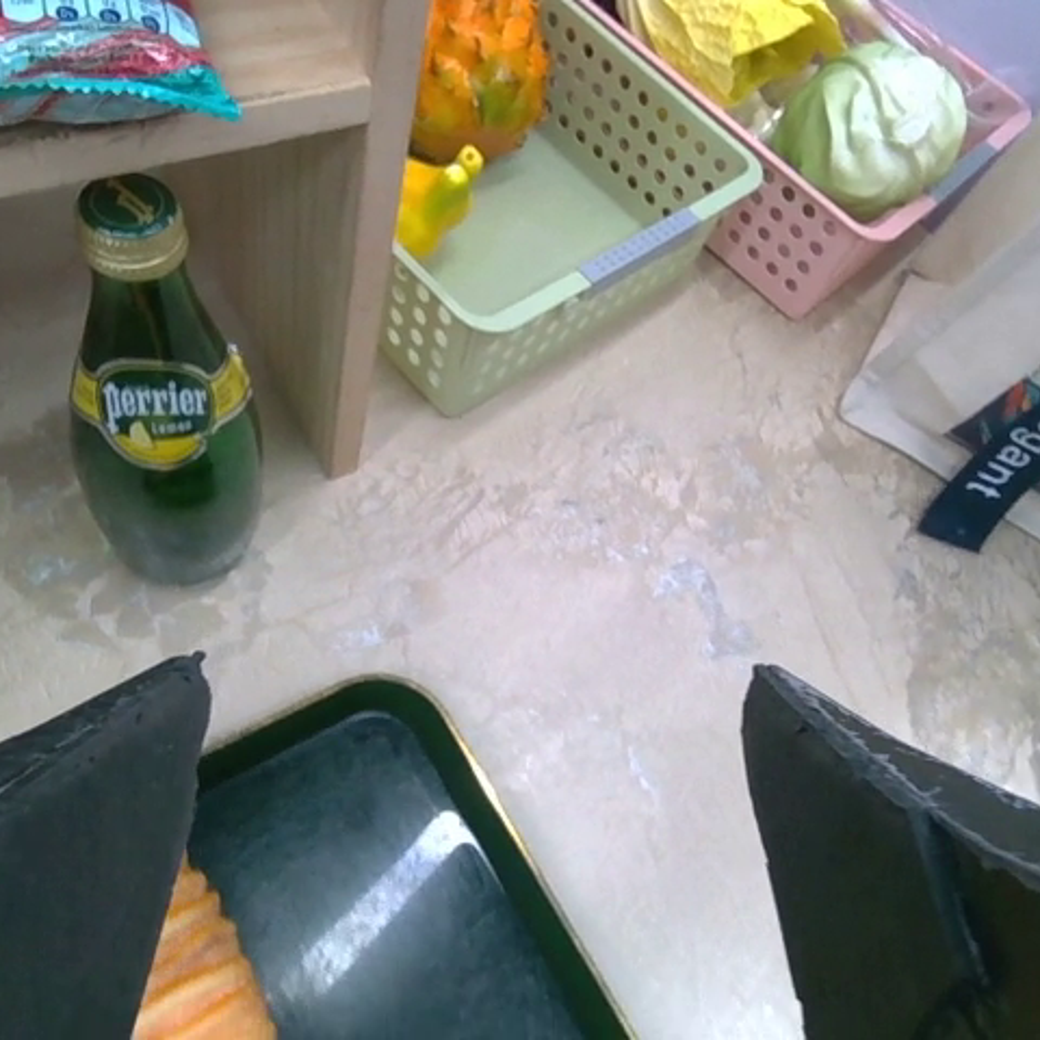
**Question:** Facing the same way as the lens, would the cabbage be off to your right or left?
**Answer:** right

**Question:** If someone blew on the cabbage from the side facing away from the middle of the photo, which way would it drift in the image, left or right?
**Answer:** left

